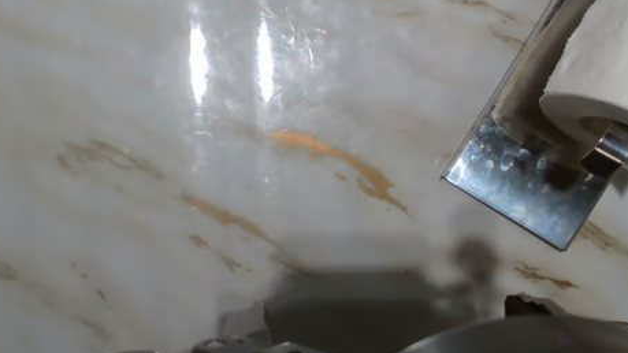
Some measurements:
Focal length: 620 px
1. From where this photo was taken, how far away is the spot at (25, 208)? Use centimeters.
41.5 centimetres.
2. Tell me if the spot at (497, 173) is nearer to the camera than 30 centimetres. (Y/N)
N.
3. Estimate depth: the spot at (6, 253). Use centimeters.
41.5 centimetres.
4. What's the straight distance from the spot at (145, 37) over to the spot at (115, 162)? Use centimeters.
8.8 centimetres.
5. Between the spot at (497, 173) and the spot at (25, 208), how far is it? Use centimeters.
32.4 centimetres.
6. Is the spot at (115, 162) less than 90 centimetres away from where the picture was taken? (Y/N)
Y.
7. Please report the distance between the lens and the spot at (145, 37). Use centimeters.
41.6 centimetres.
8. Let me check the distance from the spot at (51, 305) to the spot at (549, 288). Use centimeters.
34.3 centimetres.
